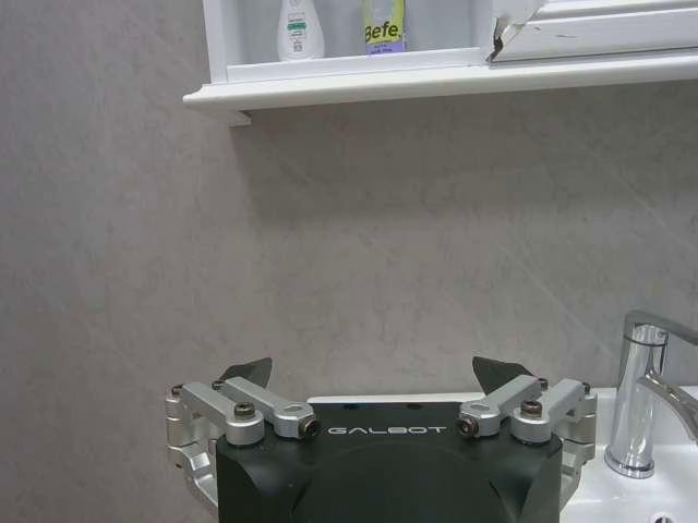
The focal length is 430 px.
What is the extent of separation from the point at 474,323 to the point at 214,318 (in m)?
0.241

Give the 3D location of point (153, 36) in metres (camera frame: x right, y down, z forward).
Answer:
(-0.167, -0.196, 0.361)

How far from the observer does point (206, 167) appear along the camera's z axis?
37.8 cm

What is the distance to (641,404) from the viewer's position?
1.076 ft

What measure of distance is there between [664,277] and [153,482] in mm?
529

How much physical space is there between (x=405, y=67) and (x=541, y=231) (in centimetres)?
18.6

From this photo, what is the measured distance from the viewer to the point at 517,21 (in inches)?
10.65

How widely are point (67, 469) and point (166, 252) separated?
0.261 meters

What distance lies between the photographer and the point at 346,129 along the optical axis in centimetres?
36.1

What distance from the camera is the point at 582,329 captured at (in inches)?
14.87

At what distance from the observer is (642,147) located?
0.354m

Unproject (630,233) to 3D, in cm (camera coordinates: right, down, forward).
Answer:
(24.2, -2.9, 36.7)

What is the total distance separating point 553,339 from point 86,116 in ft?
1.510

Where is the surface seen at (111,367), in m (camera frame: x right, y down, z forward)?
(-0.234, 0.098, 0.418)

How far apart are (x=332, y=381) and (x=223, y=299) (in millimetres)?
128

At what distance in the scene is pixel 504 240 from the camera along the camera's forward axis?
374 mm

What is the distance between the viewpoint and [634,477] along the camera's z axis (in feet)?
1.114

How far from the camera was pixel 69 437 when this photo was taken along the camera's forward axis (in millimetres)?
434
